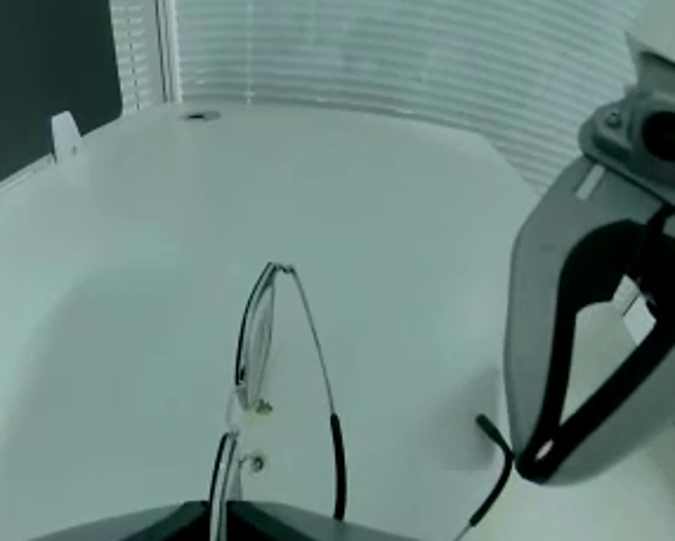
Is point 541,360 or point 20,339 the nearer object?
point 541,360

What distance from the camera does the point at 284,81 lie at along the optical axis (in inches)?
25.48

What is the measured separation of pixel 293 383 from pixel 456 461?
0.271 ft

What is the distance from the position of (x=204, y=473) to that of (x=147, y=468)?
23mm

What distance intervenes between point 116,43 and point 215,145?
11.54 inches

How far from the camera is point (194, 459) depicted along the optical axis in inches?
4.76

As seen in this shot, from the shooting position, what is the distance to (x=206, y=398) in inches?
5.73

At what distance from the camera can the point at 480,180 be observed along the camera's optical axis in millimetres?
455

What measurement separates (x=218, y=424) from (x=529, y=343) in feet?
0.411

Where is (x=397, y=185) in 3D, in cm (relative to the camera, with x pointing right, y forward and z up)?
(6.4, 38.8, 8.8)

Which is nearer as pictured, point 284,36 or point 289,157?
point 289,157

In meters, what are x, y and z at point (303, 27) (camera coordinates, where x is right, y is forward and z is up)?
(-0.036, 0.602, 0.437)

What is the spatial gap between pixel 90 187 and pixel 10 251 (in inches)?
4.73

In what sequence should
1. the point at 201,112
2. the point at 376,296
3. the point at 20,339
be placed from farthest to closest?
1. the point at 201,112
2. the point at 376,296
3. the point at 20,339

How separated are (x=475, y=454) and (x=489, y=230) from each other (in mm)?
236

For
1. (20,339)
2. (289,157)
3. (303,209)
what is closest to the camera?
(20,339)

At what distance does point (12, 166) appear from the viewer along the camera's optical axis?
278 mm

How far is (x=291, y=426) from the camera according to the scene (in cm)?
14.5

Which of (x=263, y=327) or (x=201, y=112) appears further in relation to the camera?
(x=201, y=112)

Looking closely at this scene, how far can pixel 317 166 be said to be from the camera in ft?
1.307

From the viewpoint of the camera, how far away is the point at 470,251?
0.304m

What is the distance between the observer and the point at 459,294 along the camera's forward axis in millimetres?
251

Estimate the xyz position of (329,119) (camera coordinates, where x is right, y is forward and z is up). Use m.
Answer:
(-0.005, 0.587, 0.247)
